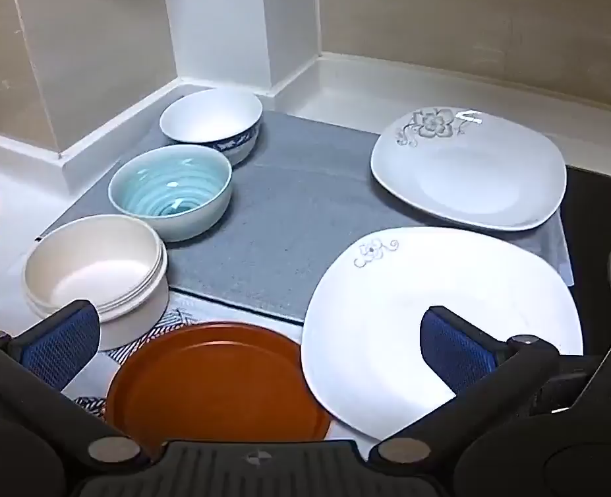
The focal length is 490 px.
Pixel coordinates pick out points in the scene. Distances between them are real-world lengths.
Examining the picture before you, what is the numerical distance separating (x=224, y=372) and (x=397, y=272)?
15.9cm

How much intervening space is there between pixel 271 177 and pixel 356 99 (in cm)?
22.3

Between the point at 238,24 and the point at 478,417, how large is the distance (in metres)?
0.570

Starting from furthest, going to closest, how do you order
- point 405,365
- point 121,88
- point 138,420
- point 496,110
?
point 496,110 > point 121,88 > point 405,365 > point 138,420

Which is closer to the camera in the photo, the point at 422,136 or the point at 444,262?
the point at 444,262

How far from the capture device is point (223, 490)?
53 millimetres

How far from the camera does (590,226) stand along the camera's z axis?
0.453 metres

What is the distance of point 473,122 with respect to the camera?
1.843 feet

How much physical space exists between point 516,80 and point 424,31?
13.9 cm

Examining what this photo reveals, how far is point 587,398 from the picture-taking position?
0.226 feet

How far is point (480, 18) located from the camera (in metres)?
0.553

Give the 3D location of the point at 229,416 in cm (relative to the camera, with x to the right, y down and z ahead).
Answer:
(-4.9, 11.5, 32.0)

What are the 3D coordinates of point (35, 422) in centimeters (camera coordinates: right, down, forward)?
(-3.9, 2.7, 6.2)

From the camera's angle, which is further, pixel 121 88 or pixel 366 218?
pixel 121 88

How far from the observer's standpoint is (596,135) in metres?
0.558

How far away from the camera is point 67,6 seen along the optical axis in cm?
42.7

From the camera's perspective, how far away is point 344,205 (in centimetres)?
49.6

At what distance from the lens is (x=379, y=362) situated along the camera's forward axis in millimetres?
347

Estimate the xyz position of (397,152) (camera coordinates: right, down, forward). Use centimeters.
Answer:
(10.2, -10.3, 53.2)

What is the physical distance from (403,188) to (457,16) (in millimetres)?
262

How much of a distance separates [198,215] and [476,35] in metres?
0.425

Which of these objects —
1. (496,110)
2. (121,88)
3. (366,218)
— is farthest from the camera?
(496,110)
